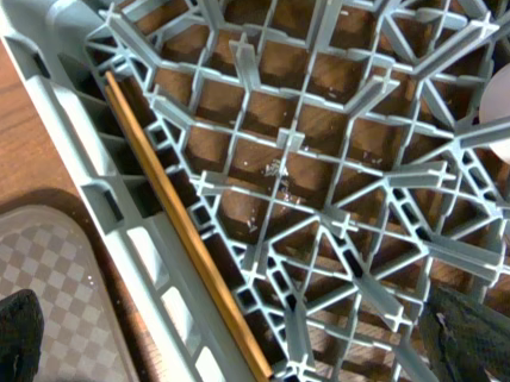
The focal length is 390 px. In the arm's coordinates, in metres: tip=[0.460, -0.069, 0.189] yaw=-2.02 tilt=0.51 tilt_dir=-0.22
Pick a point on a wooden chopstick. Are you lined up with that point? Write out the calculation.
Wooden chopstick: pixel (163, 188)
Going straight down, the gripper lands at: (258, 246)
Offset right in the picture ≈ -0.066 m
Offset up in the picture ≈ 0.040 m
Picture right, in the arm's axes = (cos(yaw), sin(yaw)) = (cos(-2.02), sin(-2.02)) = (-0.434, -0.901)
Picture up, in the arm's axes = (-sin(yaw), cos(yaw)) = (0.901, -0.434)
Move = offset right * picture right + offset up * picture up = -0.066 * (-0.434, -0.901) + 0.040 * (0.901, -0.434) = (0.065, 0.042) m
New position = tip + move = (0.460, -0.069) + (0.065, 0.042) = (0.525, -0.027) m
Distance to move = sqrt(0.065^2 + 0.042^2) = 0.077 m
Lined up (within 0.02 m)? 0.077 >= 0.02, so no
